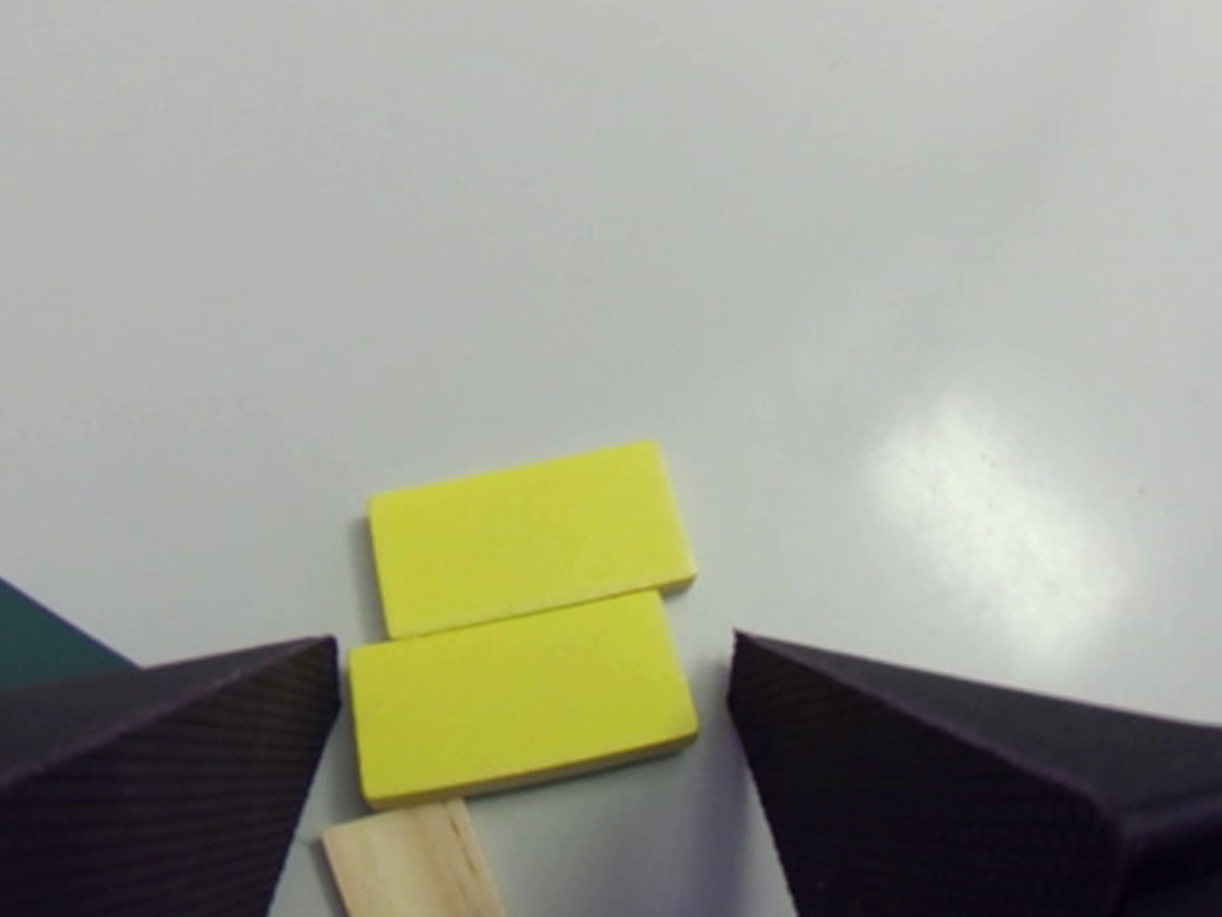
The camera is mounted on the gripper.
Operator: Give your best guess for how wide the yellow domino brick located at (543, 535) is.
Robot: 2.0 centimetres
